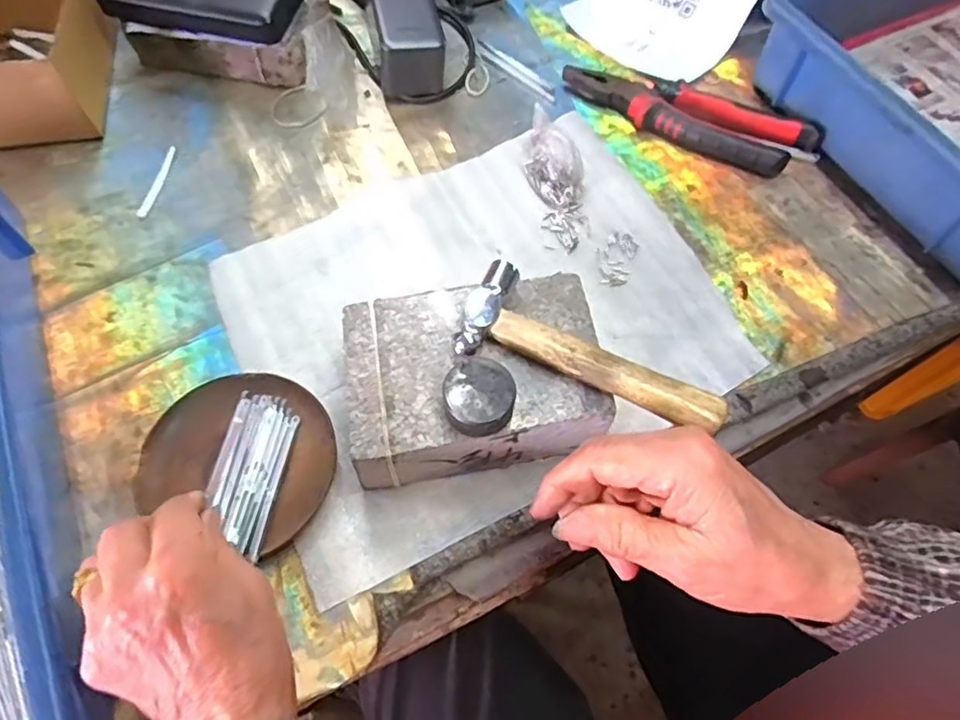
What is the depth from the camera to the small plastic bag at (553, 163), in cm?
48.2
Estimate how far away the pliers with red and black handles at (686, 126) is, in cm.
51.6
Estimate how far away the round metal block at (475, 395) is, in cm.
32.3
